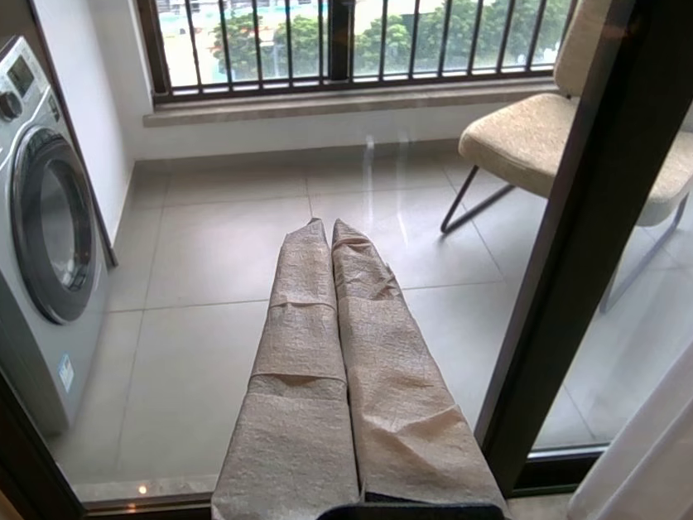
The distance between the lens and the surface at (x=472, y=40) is 7.1 feet.
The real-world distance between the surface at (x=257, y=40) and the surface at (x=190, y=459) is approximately 5.0 feet.
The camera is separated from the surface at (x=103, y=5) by 5.8 feet.
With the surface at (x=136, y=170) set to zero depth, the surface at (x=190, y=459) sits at -2.7 feet.
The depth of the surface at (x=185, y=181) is 6.9 feet.
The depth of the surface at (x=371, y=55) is 7.0 feet.
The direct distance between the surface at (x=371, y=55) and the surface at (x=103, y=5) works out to 3.2 feet.
